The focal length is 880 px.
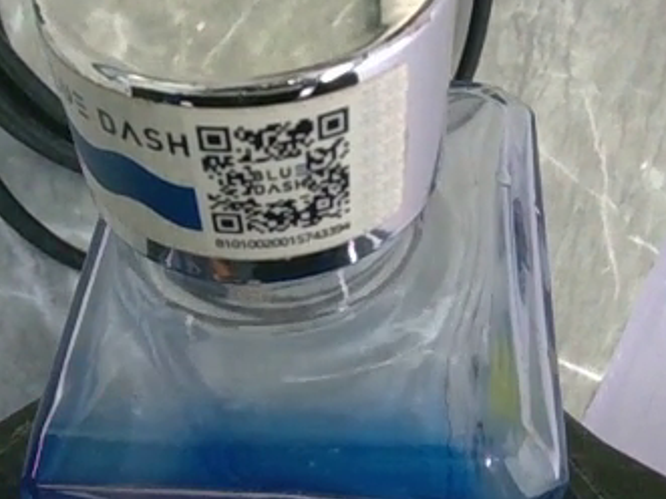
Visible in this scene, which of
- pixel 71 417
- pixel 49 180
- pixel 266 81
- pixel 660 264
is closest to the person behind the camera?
pixel 266 81

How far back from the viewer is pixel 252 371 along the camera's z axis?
0.311 ft

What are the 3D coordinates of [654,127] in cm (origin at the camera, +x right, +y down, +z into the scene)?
(13.1, -4.9, 35.8)

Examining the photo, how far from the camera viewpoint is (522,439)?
0.093 meters

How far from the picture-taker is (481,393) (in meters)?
0.095

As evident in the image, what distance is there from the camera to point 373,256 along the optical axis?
0.095 m

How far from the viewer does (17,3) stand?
191 millimetres

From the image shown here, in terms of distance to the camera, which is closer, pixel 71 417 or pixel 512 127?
pixel 71 417

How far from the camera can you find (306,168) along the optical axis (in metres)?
0.079

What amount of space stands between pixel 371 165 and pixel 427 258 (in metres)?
0.025

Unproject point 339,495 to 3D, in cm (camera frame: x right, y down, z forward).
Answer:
(0.1, 2.6, 9.0)

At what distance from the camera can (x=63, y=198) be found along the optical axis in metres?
0.217

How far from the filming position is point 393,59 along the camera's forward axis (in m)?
0.074

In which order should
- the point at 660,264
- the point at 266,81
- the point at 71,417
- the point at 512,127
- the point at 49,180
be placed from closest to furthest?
the point at 266,81, the point at 71,417, the point at 512,127, the point at 49,180, the point at 660,264

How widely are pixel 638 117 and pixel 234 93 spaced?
1.008 ft

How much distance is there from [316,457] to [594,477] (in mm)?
30

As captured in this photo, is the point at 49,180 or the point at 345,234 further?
the point at 49,180

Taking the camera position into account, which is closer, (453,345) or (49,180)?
(453,345)

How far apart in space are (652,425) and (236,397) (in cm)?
36.5

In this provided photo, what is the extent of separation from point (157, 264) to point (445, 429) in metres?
0.037

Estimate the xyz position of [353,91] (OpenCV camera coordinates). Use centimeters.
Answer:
(0.2, -1.3, 7.4)

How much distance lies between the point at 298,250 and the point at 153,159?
17 mm

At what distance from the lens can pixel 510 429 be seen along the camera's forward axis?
93 mm
